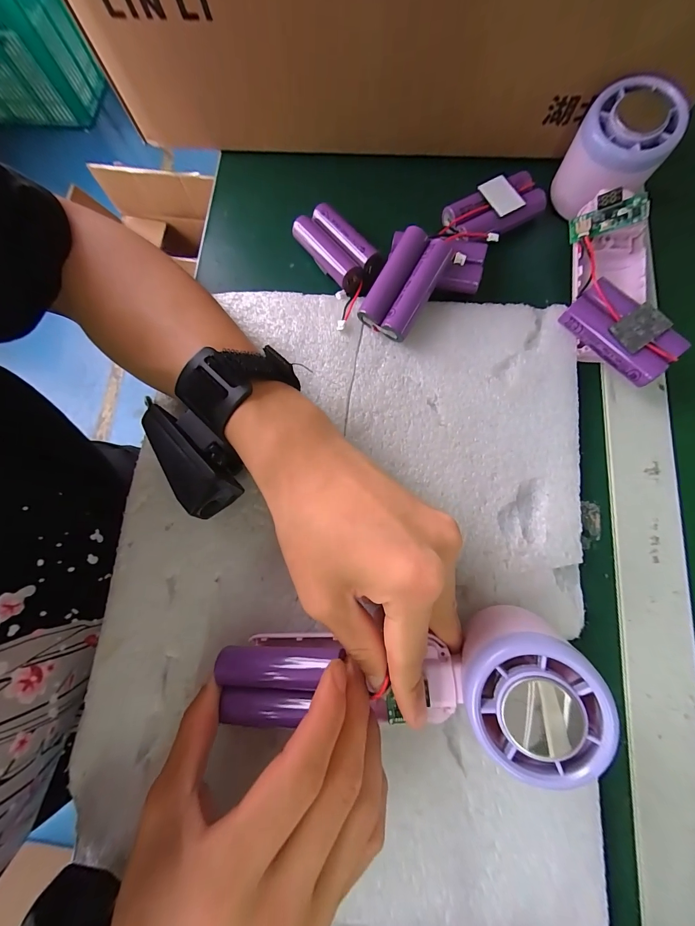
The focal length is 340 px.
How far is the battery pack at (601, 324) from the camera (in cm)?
21.4
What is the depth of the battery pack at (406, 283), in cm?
22.8
